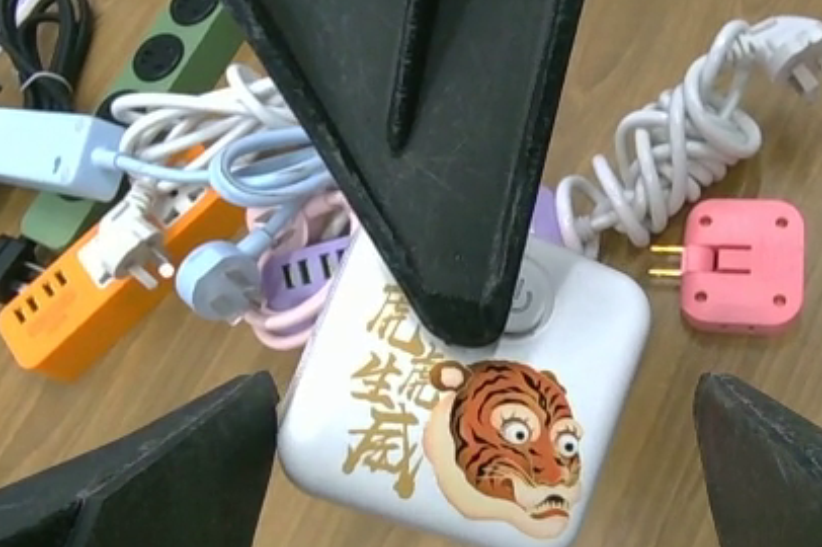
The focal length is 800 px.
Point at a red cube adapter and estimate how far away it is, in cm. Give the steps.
Pixel: (740, 268)
Edge pixels: (726, 199), (726, 331)
Span in the image = 331 - 199 = 132 px
Real span ≈ 6.6 cm
Distance from the camera = focal length * real span / span in the image = 800 * 6.6 / 132 = 40.0 cm
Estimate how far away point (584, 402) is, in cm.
14.2
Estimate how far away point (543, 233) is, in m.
0.382
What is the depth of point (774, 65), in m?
0.365
